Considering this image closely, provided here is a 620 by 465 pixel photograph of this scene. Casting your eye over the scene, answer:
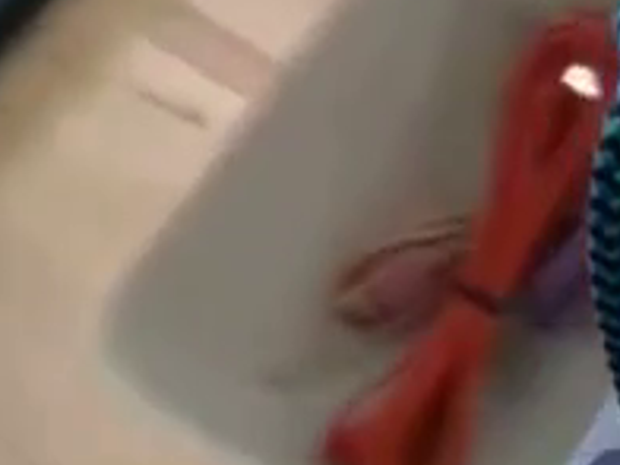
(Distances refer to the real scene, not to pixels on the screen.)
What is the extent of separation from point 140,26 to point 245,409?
0.730ft

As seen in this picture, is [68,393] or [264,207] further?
[68,393]

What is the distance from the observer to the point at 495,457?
0.981ft

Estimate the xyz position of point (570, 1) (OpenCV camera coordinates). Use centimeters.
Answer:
(8.9, -7.9, 34.7)

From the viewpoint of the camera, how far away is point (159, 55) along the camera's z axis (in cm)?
46.8

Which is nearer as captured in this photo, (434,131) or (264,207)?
(264,207)

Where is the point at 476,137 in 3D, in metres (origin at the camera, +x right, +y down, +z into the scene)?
(0.056, -0.032, 0.348)

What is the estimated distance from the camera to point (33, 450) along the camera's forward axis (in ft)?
1.303

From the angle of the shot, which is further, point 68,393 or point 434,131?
point 68,393

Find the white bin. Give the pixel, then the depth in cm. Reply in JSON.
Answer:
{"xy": [279, 223], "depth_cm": 31.4}

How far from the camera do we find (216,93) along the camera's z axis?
1.448ft

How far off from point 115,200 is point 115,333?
155mm

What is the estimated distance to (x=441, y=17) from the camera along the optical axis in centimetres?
32.8

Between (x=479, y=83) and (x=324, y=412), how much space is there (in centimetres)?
12.0

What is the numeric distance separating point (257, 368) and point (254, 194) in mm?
55

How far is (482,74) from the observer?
0.346 metres

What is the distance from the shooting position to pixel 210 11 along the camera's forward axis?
46.6 cm

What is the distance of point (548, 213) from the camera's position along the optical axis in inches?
11.63
